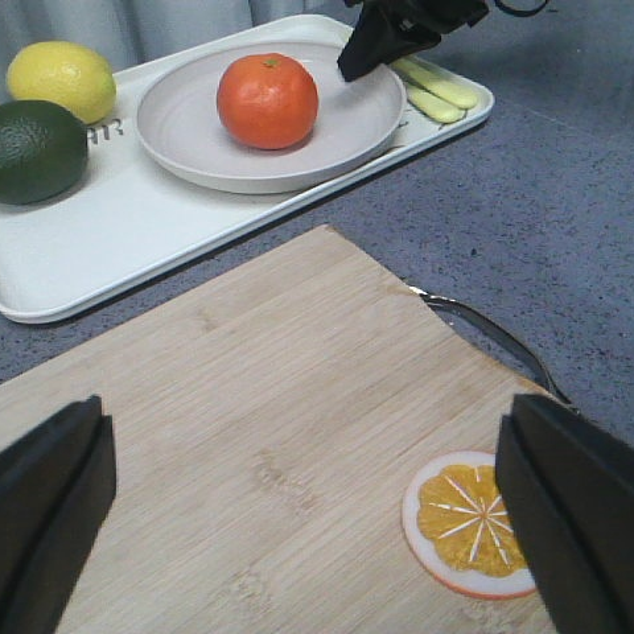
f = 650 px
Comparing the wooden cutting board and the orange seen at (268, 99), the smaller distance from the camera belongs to the wooden cutting board.
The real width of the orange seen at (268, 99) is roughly 6.9 centimeters.
